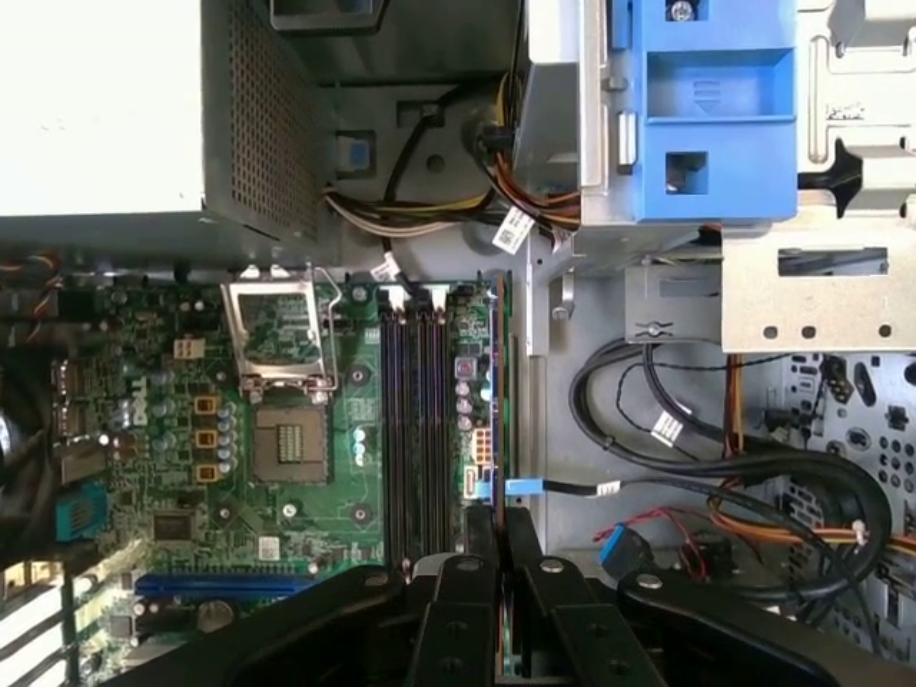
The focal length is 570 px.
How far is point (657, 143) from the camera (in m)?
0.142
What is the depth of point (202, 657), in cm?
8.0
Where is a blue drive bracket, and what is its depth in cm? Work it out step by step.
Location: (713, 75)
Endpoints: (636, 110), (796, 110)
Span in the image = 796 - 636 = 160 px
Actual span ≈ 4.1 cm
Depth = focal length · actual span / span in the image = 570 · 4.1 / 160 = 14.6 cm
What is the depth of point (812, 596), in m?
0.216
